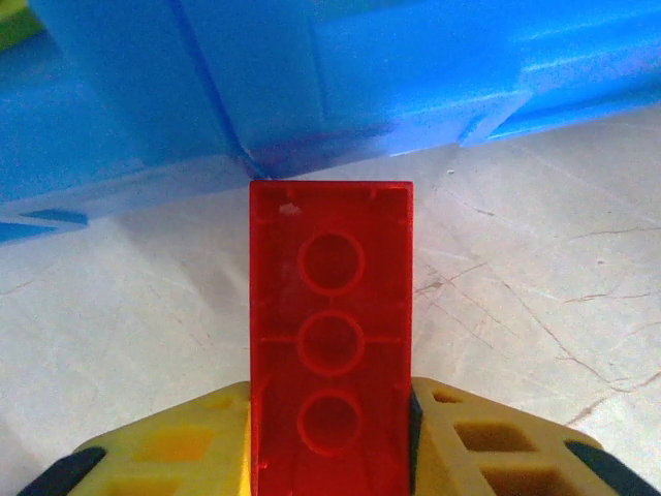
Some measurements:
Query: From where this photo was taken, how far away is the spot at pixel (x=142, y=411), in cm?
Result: 11.3 centimeters
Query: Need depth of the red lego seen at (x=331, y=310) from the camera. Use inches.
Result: 3.1 inches
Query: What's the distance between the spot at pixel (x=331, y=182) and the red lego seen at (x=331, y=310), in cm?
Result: 2.5 centimeters
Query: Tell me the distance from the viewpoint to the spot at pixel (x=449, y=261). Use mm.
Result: 110 millimeters
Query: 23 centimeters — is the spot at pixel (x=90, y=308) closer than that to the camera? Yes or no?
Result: yes
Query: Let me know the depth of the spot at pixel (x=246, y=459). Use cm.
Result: 6.8 centimeters
